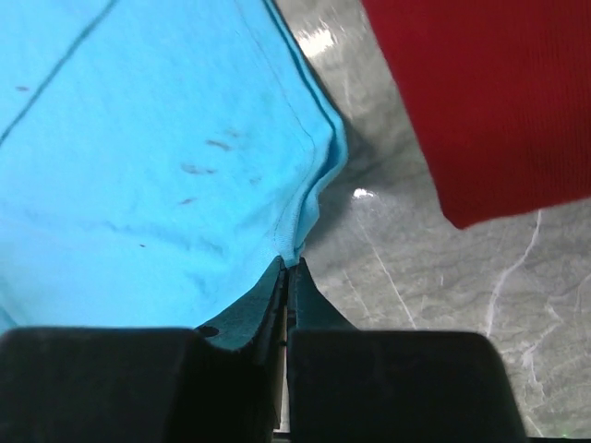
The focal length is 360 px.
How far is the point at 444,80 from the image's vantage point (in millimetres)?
77

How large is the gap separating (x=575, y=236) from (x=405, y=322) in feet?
0.31

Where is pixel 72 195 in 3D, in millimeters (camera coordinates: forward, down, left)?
(257, -18, 164)

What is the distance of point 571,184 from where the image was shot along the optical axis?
0.08 m

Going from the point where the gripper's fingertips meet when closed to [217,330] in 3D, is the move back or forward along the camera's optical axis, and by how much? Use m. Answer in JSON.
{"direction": "back", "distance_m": 0.075}

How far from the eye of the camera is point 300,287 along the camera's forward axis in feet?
0.35

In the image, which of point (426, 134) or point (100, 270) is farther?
point (100, 270)

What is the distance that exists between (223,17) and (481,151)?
0.14 meters

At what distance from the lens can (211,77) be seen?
182 mm

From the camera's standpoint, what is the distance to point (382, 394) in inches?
1.18

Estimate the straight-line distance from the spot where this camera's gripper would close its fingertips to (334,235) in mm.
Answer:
56

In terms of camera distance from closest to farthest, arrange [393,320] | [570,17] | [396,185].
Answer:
[570,17], [396,185], [393,320]

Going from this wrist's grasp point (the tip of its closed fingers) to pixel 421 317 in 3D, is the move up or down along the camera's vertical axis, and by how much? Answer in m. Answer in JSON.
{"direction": "down", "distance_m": 0.036}

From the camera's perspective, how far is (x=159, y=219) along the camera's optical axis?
9.37 inches

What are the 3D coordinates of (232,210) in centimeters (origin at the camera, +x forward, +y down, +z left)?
(21.5, -0.5, 4.2)

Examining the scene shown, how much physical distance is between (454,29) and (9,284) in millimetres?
430

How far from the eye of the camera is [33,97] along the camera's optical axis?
0.744 feet

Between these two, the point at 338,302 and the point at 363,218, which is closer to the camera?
the point at 363,218

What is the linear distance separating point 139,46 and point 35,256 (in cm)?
22.4

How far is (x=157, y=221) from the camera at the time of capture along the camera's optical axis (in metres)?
0.24

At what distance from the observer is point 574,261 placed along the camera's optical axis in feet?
0.54

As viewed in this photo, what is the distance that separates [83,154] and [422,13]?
233 millimetres

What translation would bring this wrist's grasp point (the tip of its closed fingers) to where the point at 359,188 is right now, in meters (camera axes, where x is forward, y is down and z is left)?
(0.033, -0.034, -0.034)

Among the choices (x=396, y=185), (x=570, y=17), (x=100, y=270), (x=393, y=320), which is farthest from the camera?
(x=100, y=270)

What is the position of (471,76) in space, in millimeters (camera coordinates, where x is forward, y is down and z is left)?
(75, -30, -35)

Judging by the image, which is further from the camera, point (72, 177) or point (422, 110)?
point (72, 177)

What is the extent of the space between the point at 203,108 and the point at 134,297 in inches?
6.86
